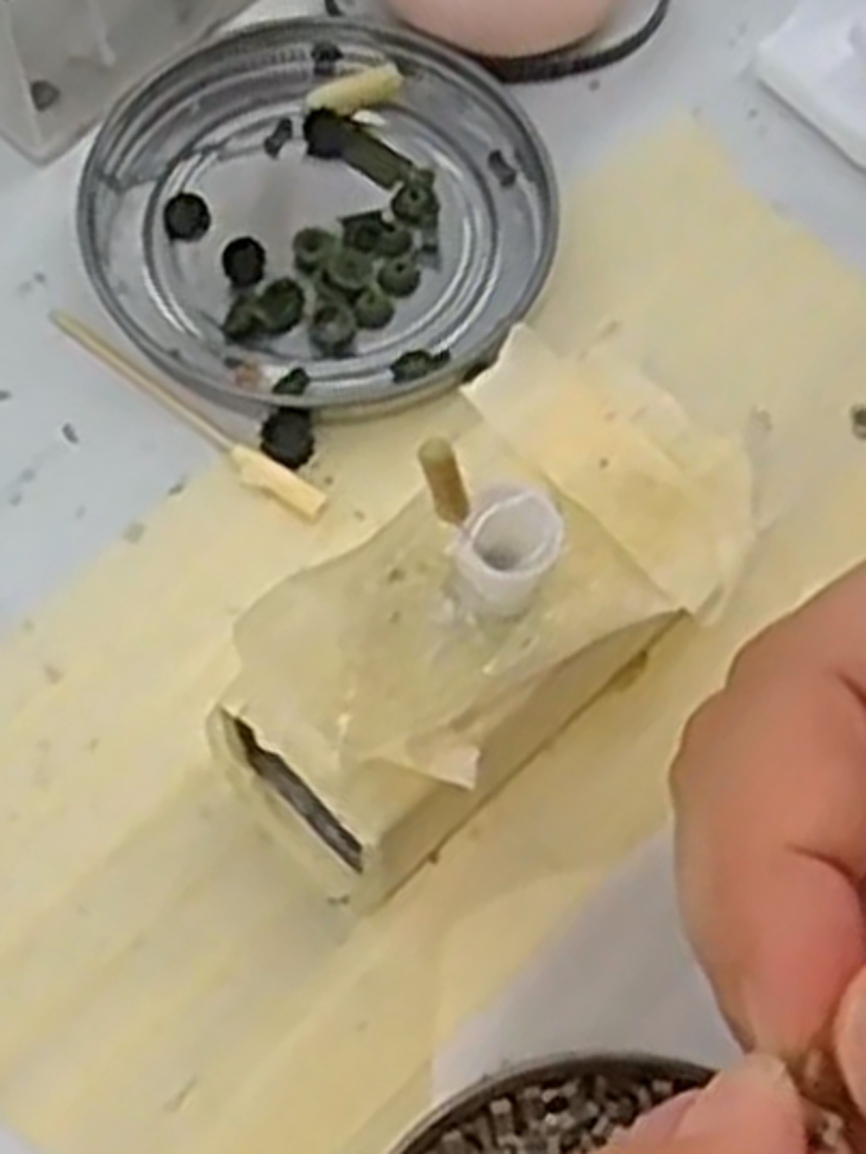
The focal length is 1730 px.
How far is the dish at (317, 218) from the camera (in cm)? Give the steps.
Opposite edges: (74, 218), (558, 218)
Real size ≈ 8.4 cm
Apparent size = 558 - 74 = 484 px
Distance = focal length × real size / apparent size = 1730 × 8.4 / 484 = 30.0 cm
